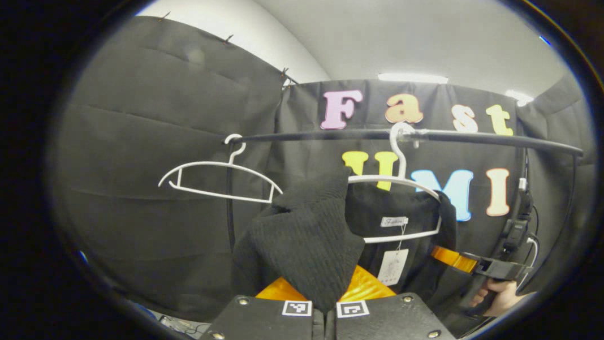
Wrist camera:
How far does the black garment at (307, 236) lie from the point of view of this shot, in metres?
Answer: 0.107 m.
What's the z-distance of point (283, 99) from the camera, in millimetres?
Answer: 1402 mm.
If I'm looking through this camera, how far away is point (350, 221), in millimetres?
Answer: 262 mm.
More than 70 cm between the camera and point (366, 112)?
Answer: Yes.
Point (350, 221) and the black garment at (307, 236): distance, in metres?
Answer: 0.176 m.
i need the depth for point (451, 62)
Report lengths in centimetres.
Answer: 148.0 cm.
